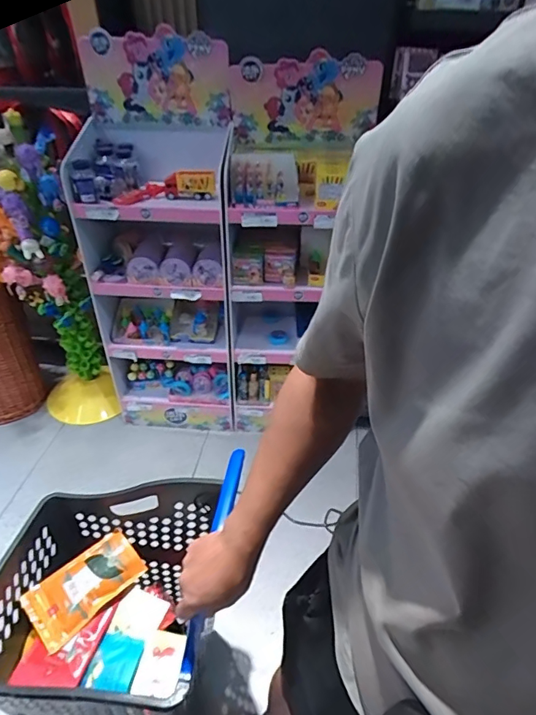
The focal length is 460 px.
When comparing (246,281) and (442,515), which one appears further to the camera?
(246,281)

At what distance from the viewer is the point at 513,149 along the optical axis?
21.1cm

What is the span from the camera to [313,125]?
131.2cm

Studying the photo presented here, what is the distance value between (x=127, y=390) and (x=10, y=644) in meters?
0.953

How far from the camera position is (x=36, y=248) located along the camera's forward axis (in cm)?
135.5

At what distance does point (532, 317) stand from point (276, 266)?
1280 mm

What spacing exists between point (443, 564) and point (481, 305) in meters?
0.153

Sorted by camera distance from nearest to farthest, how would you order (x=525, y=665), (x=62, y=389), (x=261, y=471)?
1. (x=525, y=665)
2. (x=261, y=471)
3. (x=62, y=389)

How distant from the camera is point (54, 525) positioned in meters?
1.025

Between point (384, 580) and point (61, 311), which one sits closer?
point (384, 580)

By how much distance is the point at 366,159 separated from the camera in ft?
0.908

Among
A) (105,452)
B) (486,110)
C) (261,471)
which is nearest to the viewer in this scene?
(486,110)

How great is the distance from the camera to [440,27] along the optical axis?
3.303ft

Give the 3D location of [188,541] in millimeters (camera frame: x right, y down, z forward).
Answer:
(-182, 422, 1045)

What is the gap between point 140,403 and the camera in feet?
5.795

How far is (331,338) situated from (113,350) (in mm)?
1386

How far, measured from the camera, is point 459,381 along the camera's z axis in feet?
0.805

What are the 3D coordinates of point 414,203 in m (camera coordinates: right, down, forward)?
(0.077, -0.081, 0.241)

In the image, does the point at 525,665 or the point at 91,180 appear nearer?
the point at 525,665

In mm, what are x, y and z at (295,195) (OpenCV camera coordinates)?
(78, -461, 1297)

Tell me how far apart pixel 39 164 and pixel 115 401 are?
98.4 centimetres

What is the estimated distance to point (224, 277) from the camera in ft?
4.662

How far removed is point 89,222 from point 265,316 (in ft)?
2.225
